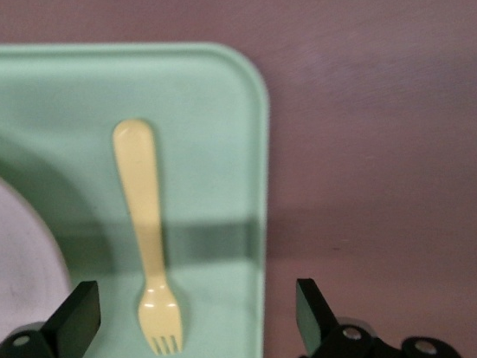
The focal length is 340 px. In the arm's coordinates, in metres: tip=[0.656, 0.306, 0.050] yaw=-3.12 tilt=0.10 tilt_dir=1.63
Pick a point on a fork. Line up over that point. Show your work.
Fork: at (149, 231)
Going straight down, the gripper lands at: (201, 244)
Offset right in the picture: about -0.031 m
Offset up in the picture: about 0.011 m
Picture right, in the arm's axes = (cos(yaw), sin(yaw)) = (cos(-3.12), sin(-3.12)) = (-1.000, -0.022)
Picture up, in the arm's axes = (-sin(yaw), cos(yaw)) = (0.022, -1.000)
Move = offset right * picture right + offset up * picture up = -0.031 * (-1.000, -0.022) + 0.011 * (0.022, -1.000) = (0.031, -0.010) m
Goal = tip + move = (0.656, 0.306) + (0.031, -0.010) = (0.687, 0.296) m
Length of the move = sqrt(0.031^2 + (-0.010)^2) = 0.033 m
Lined up before moving (within 0.02 m)? 0.033 >= 0.02, so no
